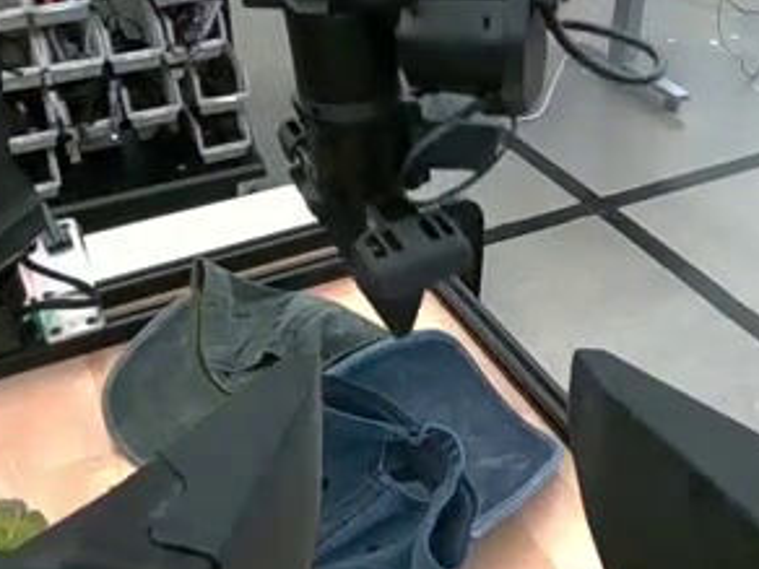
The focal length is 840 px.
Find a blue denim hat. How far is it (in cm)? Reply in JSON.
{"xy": [417, 370], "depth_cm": 62.2}
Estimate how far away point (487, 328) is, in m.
0.705
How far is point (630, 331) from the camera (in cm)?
206.7
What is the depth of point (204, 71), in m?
2.449
